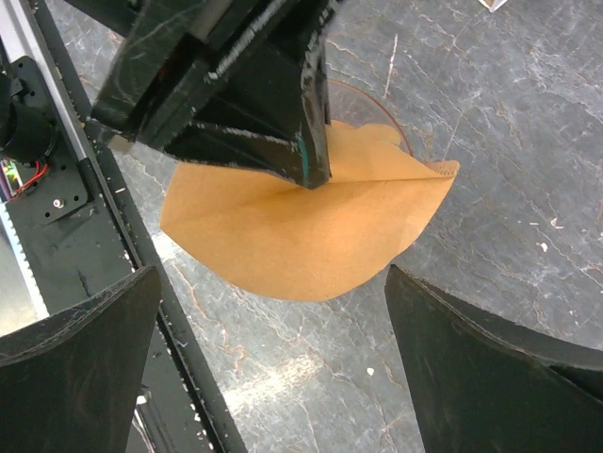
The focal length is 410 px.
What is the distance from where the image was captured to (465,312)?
10.0 cm

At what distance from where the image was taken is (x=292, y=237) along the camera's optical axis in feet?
0.626

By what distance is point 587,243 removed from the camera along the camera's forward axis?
0.393 meters

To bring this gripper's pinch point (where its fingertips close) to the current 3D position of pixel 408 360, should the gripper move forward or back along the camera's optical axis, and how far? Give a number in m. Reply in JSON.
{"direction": "back", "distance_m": 0.022}

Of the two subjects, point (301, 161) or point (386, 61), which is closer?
point (301, 161)

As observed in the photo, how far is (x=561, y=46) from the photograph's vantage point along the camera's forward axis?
0.408 meters

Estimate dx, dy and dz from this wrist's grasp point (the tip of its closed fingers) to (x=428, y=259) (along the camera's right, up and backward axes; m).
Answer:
(0.135, -0.014, -0.258)

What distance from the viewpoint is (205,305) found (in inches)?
16.81

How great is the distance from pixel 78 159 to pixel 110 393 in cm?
42.5

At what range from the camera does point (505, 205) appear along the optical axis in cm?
40.3

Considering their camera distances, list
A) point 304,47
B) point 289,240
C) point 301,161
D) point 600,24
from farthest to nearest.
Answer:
1. point 600,24
2. point 289,240
3. point 301,161
4. point 304,47

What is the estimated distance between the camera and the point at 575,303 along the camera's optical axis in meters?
0.391

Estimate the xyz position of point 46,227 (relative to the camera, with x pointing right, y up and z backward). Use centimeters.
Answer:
(-29.3, -0.2, -44.8)

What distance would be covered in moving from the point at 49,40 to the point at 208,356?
421 millimetres

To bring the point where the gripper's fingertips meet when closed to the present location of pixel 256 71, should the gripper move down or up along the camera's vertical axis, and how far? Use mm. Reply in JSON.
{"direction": "up", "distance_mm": 66}

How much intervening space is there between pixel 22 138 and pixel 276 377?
0.361m

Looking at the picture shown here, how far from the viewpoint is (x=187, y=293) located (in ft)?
1.410

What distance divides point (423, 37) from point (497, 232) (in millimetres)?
210

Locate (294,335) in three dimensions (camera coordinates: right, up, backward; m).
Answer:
(-0.008, -0.111, -0.415)

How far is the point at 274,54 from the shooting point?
0.118 m

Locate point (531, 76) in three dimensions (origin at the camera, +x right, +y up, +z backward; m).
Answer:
(0.225, 0.146, -0.409)

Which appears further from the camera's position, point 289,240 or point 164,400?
point 164,400

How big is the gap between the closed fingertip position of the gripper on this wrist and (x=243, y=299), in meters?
0.285

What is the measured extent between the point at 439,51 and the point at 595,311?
11.42 inches

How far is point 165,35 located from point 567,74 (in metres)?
0.435

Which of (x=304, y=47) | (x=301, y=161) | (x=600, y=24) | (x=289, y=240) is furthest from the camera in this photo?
(x=600, y=24)

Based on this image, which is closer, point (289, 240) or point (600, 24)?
point (289, 240)
